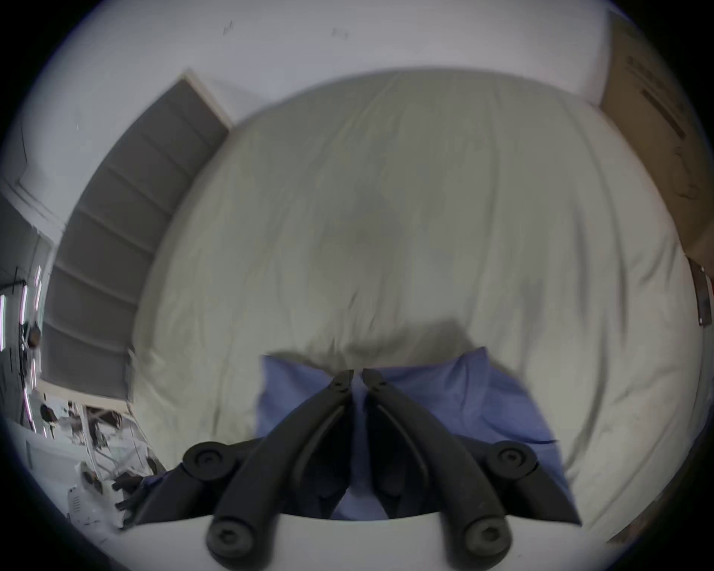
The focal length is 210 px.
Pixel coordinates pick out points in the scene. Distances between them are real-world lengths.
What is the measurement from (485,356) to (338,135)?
44.3 centimetres

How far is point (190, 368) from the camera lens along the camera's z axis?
29.1 cm

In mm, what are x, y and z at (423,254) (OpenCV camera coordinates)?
(73, -34, 227)

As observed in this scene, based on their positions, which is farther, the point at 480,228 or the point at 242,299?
the point at 242,299

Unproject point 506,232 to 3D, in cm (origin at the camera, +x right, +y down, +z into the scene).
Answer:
(17.3, -6.0, 20.2)

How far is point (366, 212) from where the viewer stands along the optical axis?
26.9 centimetres

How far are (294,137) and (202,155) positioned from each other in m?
0.483

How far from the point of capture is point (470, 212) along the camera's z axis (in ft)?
0.734

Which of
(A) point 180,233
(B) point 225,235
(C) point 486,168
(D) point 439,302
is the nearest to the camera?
(D) point 439,302

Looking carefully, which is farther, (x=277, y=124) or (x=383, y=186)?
(x=277, y=124)

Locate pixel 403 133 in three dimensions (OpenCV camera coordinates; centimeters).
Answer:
(8.1, -26.4, 30.6)

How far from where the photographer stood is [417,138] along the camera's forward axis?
0.292m

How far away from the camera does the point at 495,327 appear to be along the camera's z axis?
17.9 centimetres

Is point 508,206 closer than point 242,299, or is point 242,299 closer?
point 508,206

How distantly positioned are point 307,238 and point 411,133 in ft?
0.843

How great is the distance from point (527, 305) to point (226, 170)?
0.759m

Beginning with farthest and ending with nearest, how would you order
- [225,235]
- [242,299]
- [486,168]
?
1. [225,235]
2. [242,299]
3. [486,168]

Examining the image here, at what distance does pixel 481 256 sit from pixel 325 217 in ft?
0.685

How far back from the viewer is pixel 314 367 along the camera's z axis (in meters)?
0.225

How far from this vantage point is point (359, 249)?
0.254 meters

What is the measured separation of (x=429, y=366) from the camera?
17.7 centimetres

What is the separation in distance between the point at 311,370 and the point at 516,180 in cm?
35.3

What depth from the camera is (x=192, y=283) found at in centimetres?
36.1
